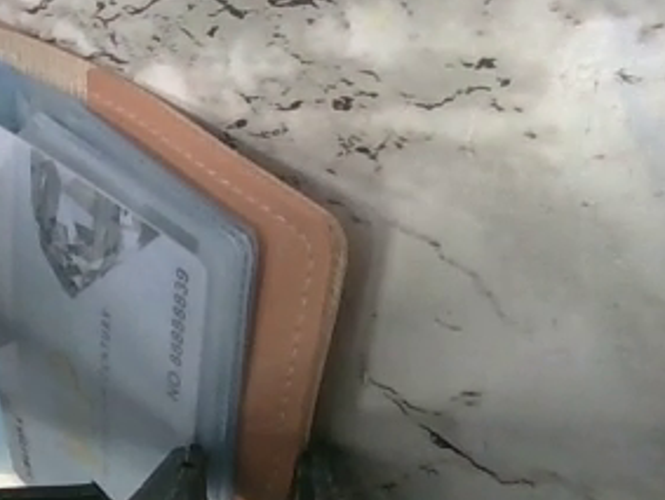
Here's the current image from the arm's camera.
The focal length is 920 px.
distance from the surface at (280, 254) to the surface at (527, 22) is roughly 5 centimeters
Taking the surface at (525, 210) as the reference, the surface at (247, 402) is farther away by 3 centimeters.
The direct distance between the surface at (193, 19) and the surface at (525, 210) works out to 6 centimeters.
